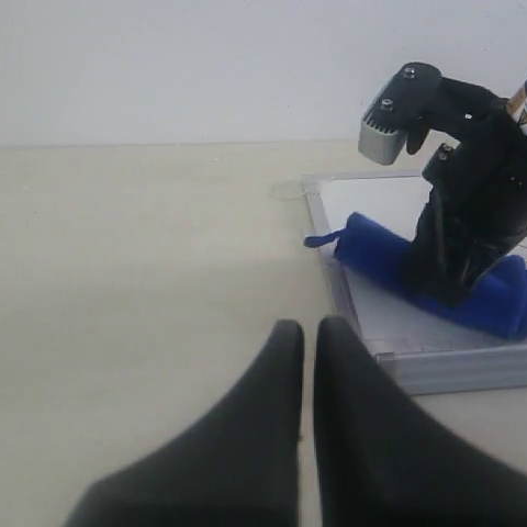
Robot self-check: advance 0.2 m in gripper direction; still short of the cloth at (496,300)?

yes

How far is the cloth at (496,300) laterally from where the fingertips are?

Close to 127 mm to the right.

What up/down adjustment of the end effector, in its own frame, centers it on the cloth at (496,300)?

It's 101 mm down in the gripper's frame.

